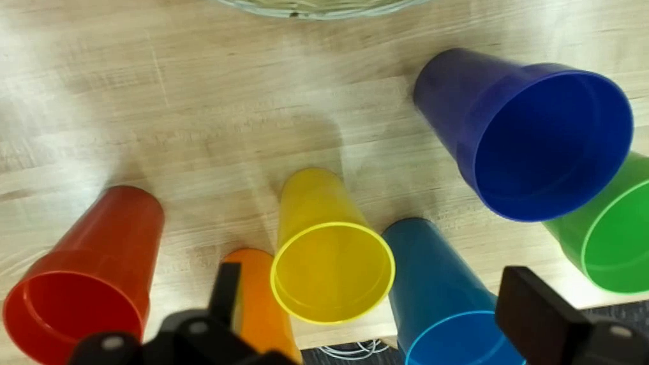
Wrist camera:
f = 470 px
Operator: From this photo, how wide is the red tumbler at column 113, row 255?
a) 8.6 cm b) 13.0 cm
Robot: a) 8.6 cm
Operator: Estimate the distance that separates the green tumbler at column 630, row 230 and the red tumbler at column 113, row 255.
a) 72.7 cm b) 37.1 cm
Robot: b) 37.1 cm
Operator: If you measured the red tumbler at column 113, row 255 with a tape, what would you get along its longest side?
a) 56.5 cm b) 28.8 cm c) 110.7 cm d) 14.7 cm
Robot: d) 14.7 cm
